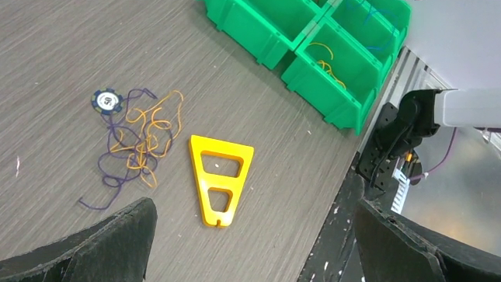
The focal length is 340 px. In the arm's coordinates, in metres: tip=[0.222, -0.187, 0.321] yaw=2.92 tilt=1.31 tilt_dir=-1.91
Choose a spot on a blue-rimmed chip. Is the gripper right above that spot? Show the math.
Blue-rimmed chip: pixel (106, 99)
Going straight down, the gripper lands at: (160, 272)
Gap right in the image ≈ -0.099 m
Gap up in the image ≈ 0.220 m
Image right, in the arm's axes = (cos(yaw), sin(yaw)) = (cos(2.92), sin(2.92)) = (-0.976, 0.220)
Image up, in the arm's axes = (-sin(yaw), cos(yaw)) = (-0.220, -0.976)
Move = gap right * image right + gap up * image up = -0.099 * (-0.976, 0.220) + 0.220 * (-0.220, -0.976) = (0.048, -0.236) m
Target = tip + move = (0.222, -0.187) + (0.048, -0.236) = (0.270, -0.423) m
Length of the move = sqrt(0.048^2 + (-0.236)^2) = 0.241 m
Lined up (within 0.02 m)? 0.241 >= 0.02, so no
